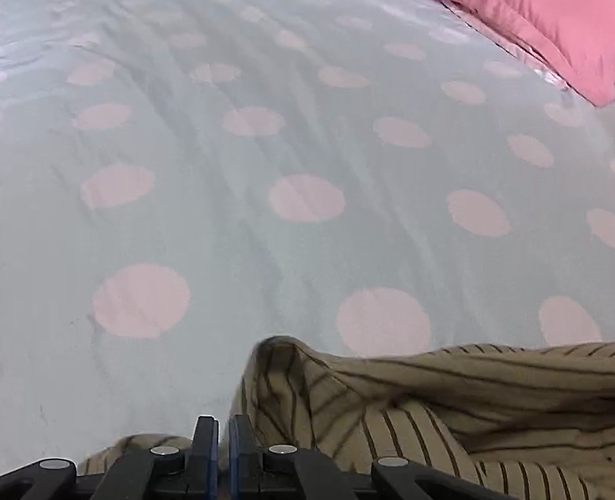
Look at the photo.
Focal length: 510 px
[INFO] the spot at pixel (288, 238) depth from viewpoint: 16.4 inches
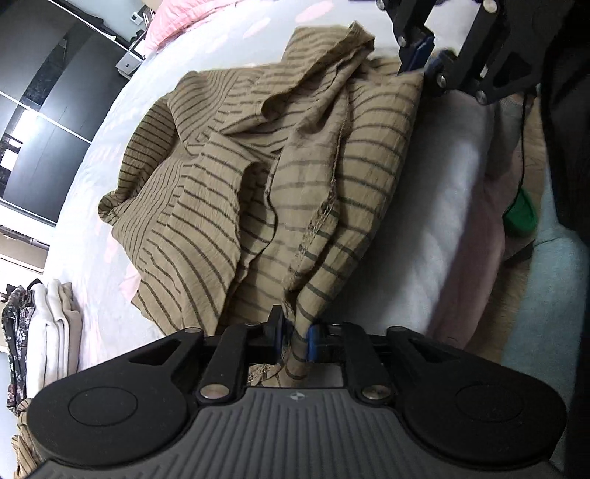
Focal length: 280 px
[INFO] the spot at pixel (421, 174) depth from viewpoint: 5.6 inches
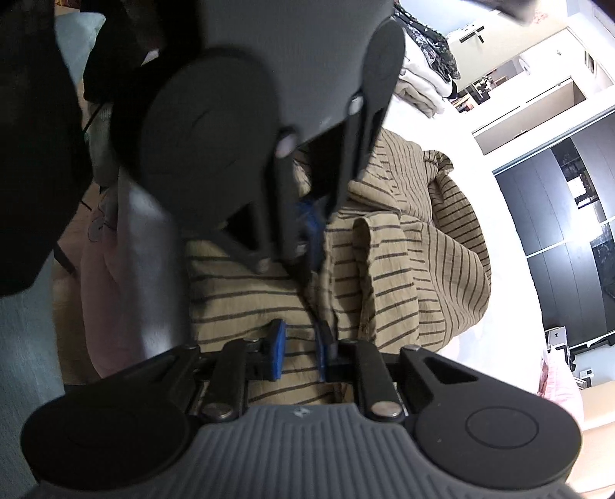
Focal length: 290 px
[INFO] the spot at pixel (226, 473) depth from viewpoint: 1.5 inches
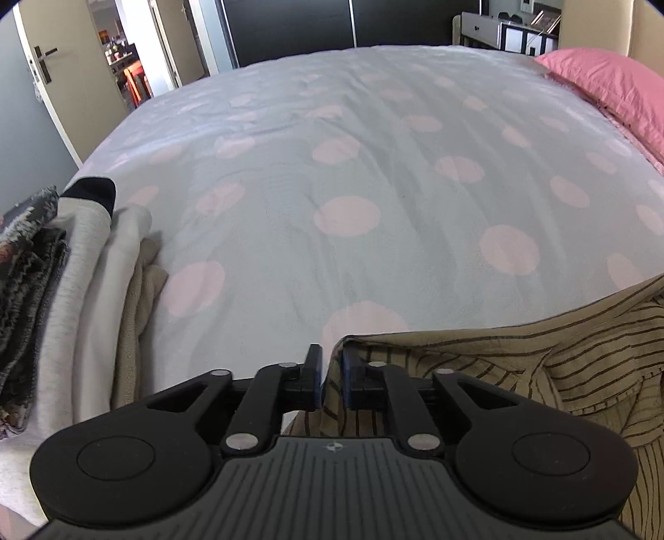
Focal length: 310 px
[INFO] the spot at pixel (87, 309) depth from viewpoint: 7.3 inches
